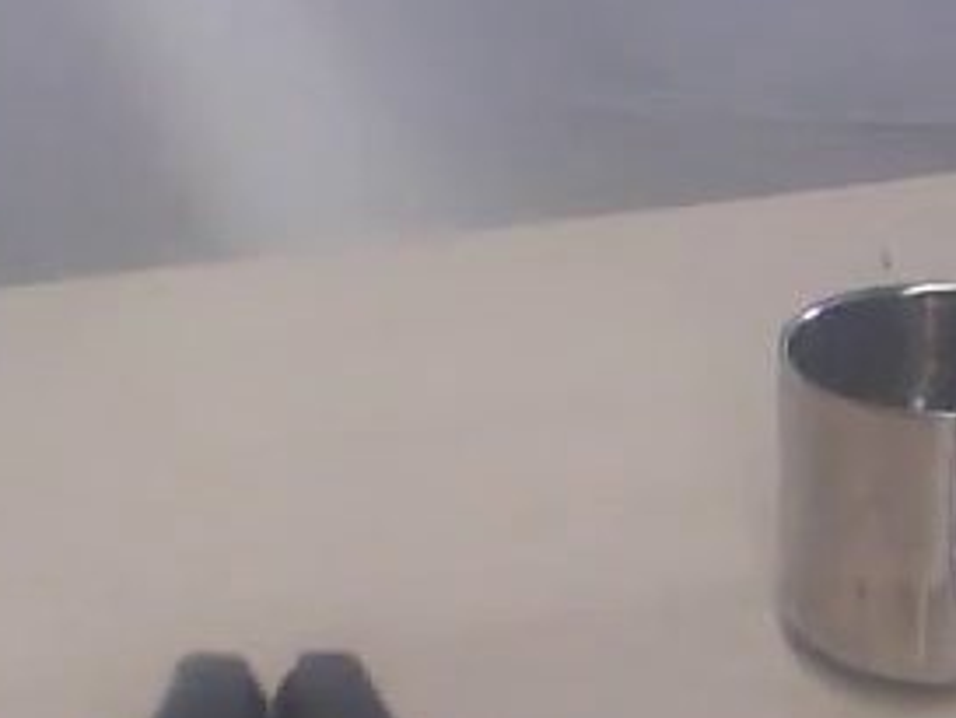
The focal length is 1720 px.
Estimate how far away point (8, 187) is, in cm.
92.9
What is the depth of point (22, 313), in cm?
70.2
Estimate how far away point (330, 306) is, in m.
0.67
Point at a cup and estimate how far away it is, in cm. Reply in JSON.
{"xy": [922, 422], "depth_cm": 37.2}
